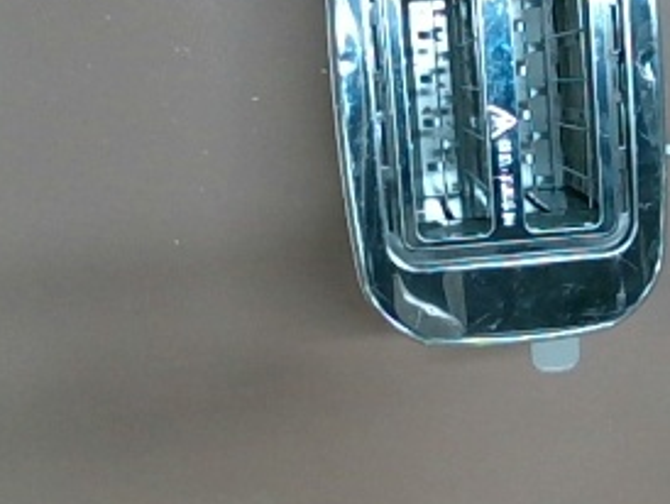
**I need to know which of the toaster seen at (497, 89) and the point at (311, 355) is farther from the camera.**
the point at (311, 355)

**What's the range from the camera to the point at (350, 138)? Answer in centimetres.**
around 45.1 centimetres

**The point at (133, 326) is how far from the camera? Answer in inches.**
around 25.8 inches

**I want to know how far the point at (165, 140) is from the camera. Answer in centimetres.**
around 63.2 centimetres

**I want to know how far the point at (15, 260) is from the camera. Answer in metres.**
around 0.651 metres

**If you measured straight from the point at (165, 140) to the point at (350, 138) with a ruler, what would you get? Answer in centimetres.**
around 21.9 centimetres

